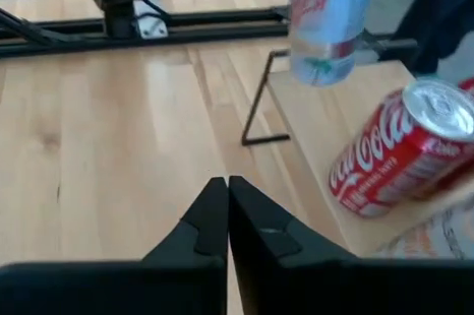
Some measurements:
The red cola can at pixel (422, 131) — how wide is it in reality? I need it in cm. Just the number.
7
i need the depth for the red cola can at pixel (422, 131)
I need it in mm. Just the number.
217
